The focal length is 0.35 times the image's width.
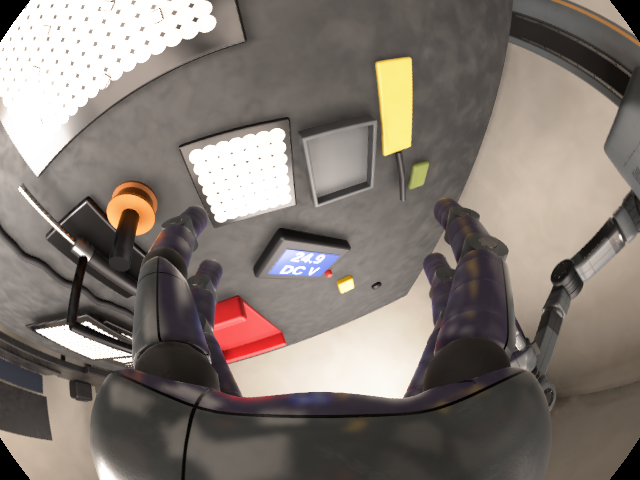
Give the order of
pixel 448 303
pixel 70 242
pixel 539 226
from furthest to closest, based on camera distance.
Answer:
1. pixel 539 226
2. pixel 70 242
3. pixel 448 303

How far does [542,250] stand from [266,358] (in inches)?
103.69

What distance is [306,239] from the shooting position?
387 millimetres

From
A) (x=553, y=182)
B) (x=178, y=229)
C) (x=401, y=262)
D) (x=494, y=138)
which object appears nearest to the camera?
(x=178, y=229)

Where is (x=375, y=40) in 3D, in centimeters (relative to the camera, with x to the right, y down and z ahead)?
(6.3, -22.7, 18.2)

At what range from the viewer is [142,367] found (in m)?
0.034

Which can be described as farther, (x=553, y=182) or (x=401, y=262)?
(x=553, y=182)

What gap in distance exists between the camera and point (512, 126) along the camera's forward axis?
1140mm

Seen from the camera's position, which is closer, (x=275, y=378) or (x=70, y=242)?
(x=70, y=242)

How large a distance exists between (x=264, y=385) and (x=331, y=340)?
2.499ft

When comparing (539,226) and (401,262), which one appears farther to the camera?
(539,226)

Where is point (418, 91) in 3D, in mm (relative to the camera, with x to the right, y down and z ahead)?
(139, -210, 252)

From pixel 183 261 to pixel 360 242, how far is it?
447 mm

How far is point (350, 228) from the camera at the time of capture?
1.480 feet

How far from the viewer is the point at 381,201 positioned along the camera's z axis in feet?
1.377

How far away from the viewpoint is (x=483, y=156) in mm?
1576

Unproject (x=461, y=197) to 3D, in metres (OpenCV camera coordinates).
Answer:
(1.522, -0.457, 2.083)

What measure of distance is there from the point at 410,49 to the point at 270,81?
18.1 cm

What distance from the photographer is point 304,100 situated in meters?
0.222

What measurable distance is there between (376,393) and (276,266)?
183.7 centimetres

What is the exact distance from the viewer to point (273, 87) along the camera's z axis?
198mm

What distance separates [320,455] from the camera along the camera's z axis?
1.8 centimetres

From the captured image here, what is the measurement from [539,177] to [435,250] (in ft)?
4.633
